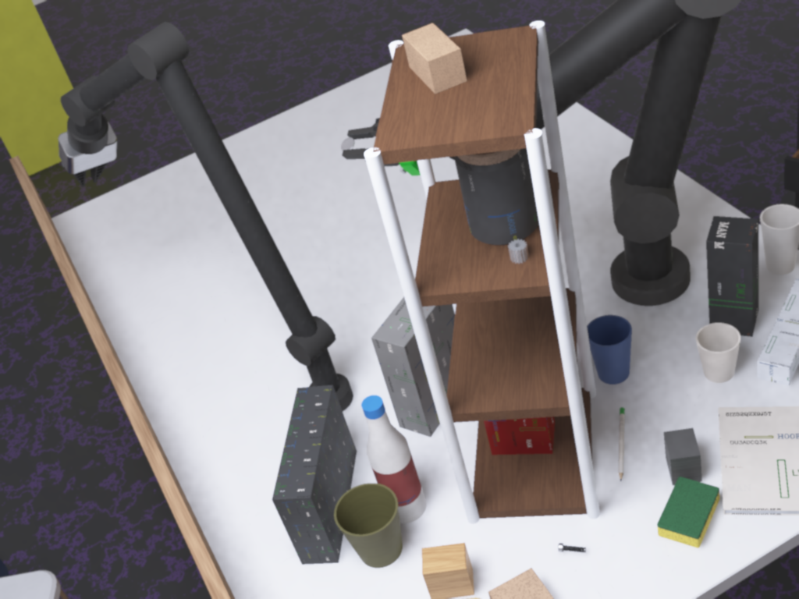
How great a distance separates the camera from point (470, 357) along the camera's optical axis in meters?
1.526

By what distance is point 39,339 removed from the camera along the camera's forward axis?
332.1 centimetres

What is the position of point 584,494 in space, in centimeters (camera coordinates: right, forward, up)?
(26.4, 157.5, -27.9)

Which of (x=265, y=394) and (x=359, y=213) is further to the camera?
(x=359, y=213)

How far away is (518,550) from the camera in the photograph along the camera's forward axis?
1.548 metres

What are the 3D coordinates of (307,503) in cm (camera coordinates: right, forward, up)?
(-12.6, 150.7, -28.0)

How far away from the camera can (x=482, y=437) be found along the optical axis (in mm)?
1694

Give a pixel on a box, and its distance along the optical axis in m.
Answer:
(435, 58), 1.219 m

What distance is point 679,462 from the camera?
154.1cm

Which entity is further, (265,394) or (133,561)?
(133,561)

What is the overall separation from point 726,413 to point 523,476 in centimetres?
31.7

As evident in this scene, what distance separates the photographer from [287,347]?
175.3cm

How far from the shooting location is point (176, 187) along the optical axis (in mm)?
2451

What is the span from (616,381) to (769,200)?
1.571 m

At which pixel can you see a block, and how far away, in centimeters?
[448, 571], 147.0 centimeters

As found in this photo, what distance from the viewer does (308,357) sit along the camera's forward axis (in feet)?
5.660

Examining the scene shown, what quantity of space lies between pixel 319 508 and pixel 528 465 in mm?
324

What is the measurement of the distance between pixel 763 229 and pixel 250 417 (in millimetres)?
905

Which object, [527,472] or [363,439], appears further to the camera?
[363,439]
